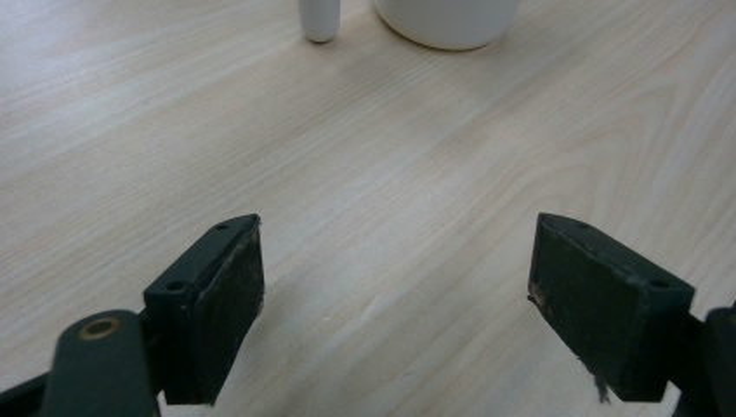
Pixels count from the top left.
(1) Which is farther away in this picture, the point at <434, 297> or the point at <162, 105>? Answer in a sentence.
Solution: Measured from the camera, the farther of the point at <434, 297> and the point at <162, 105> is the point at <162, 105>.
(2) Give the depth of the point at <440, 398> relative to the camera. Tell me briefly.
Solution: The point at <440, 398> is at a depth of 10.4 centimeters.
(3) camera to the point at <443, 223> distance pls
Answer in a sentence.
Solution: The distance from the camera to the point at <443, 223> is 13.1 centimeters.
